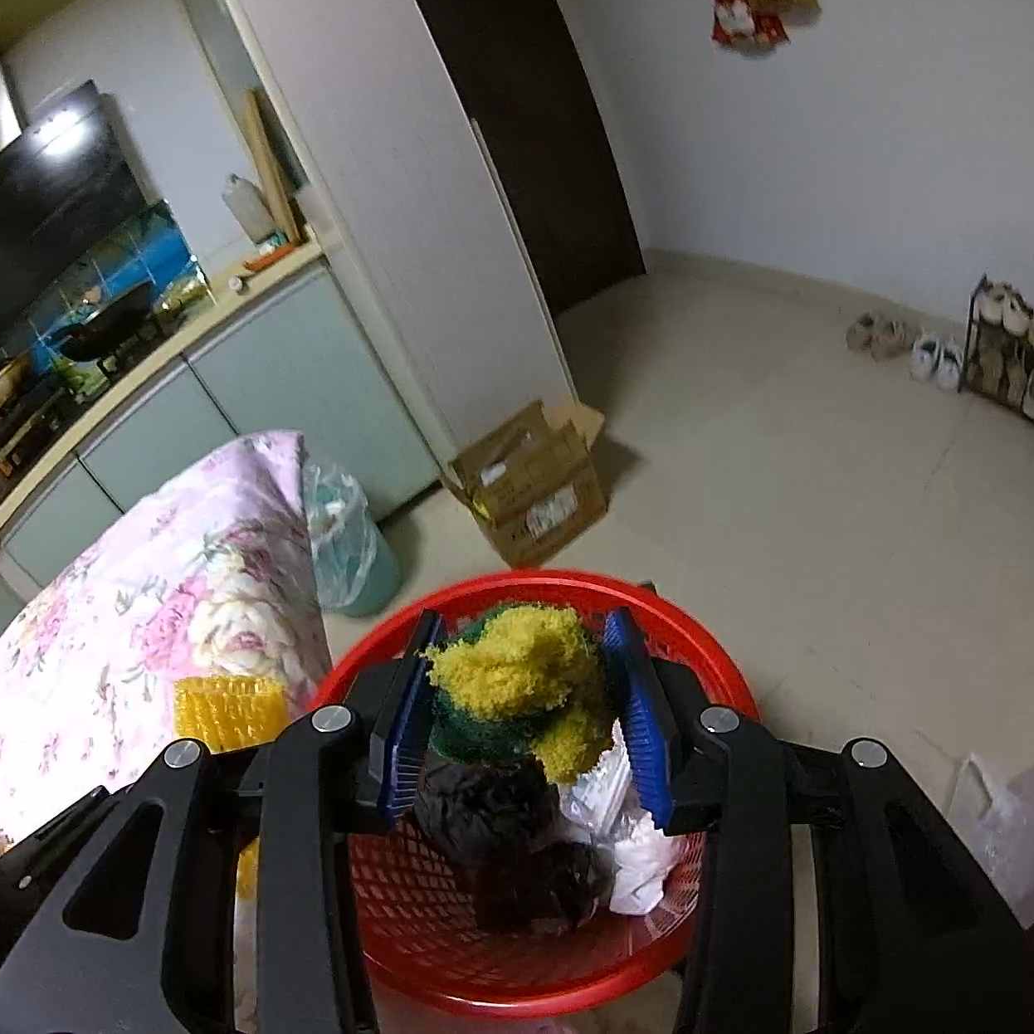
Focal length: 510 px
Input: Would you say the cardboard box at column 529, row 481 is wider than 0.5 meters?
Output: no
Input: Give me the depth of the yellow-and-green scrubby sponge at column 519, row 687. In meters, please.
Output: 0.082 meters
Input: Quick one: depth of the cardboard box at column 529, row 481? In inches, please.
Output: 40.2 inches
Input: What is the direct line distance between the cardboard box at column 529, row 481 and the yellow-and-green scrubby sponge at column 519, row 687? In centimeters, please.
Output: 94.0 centimeters
